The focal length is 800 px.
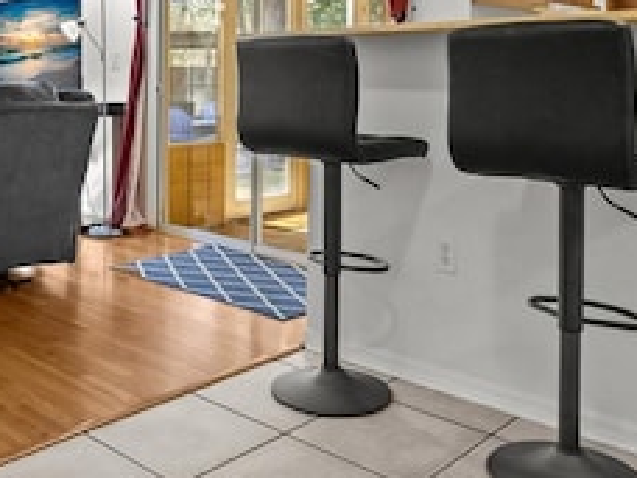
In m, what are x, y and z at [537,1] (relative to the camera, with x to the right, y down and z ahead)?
(1.07, -1.20, 4.03)

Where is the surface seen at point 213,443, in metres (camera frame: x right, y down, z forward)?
(-0.31, 0.56, 2.35)

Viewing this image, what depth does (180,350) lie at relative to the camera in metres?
3.11

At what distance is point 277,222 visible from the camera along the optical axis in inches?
229

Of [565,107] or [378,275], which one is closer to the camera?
[565,107]

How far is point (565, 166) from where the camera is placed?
6.54ft

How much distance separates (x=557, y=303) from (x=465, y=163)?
0.47 meters

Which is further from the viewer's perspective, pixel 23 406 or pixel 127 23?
pixel 127 23

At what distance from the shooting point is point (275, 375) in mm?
2877

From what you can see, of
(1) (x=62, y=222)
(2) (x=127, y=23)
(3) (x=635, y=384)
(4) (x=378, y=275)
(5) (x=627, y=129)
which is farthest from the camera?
(2) (x=127, y=23)

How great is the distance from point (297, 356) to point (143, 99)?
10.2ft

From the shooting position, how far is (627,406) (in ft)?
8.18

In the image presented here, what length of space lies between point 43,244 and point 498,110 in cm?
258

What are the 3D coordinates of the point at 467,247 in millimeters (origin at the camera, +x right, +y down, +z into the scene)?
(464, 10, 2699)

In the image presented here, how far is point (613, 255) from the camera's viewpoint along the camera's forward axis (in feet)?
8.03

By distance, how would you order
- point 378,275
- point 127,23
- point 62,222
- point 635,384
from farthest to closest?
point 127,23
point 62,222
point 378,275
point 635,384

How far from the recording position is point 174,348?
3142 millimetres

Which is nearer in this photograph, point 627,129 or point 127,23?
point 627,129

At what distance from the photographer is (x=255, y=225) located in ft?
16.7

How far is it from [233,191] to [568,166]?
4055 mm

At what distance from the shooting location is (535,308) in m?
2.55

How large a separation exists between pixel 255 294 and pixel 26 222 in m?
1.17

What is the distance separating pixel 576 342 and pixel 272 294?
2.05 m
